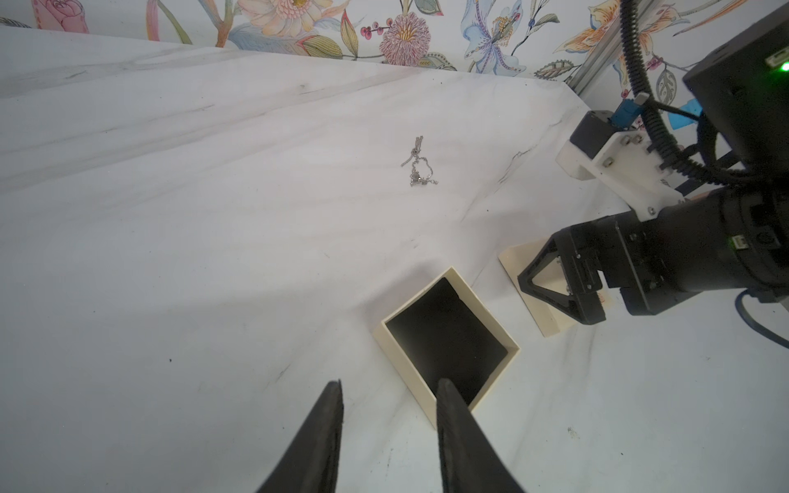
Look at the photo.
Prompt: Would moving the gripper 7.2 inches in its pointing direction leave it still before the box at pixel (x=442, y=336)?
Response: No

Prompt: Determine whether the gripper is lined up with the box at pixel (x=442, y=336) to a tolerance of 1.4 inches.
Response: No

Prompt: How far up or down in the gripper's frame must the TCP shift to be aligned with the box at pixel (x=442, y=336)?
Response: Down 2.8 inches

